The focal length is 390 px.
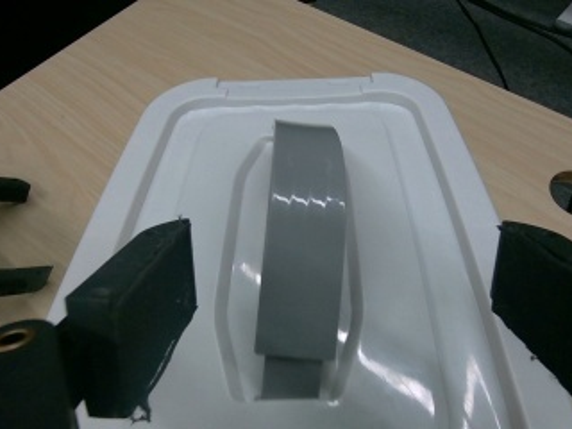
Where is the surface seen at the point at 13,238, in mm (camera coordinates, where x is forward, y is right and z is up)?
(348, -236, -21)

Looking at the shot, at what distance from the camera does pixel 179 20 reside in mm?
484

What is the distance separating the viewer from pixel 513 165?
34.7cm

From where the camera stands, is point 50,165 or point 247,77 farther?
point 247,77

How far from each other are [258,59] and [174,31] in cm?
11.9

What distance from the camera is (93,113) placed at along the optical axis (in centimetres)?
41.5

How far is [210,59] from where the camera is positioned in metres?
0.443

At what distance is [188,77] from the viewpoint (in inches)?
16.99

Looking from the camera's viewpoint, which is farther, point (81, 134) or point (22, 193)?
point (81, 134)

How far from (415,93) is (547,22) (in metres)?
1.588

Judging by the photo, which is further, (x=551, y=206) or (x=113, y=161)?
(x=113, y=161)

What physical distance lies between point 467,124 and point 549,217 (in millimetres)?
117

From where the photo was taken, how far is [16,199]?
1.168 feet

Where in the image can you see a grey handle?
(304, 256)

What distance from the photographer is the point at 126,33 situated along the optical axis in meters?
0.477

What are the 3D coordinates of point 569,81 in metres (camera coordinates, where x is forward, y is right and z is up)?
(1.239, 0.948, 0.446)

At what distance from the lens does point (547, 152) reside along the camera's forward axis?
351 millimetres

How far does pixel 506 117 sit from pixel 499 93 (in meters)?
0.032
